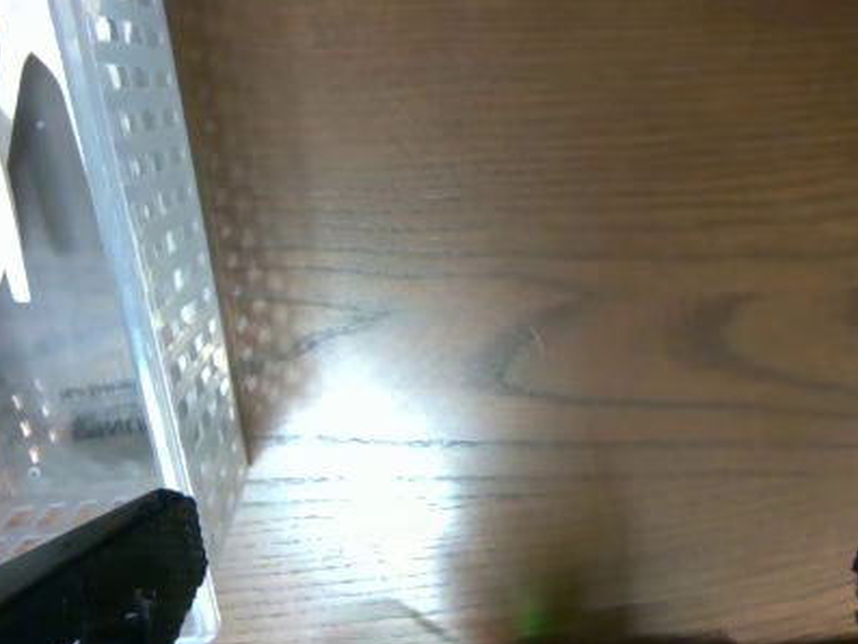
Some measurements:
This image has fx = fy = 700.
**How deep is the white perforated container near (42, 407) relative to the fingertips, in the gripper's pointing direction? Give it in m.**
It's 0.174 m.

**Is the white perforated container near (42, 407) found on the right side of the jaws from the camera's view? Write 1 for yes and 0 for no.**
0

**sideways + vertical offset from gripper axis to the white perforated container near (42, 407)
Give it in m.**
It's 0.204 m left and 0.093 m down.

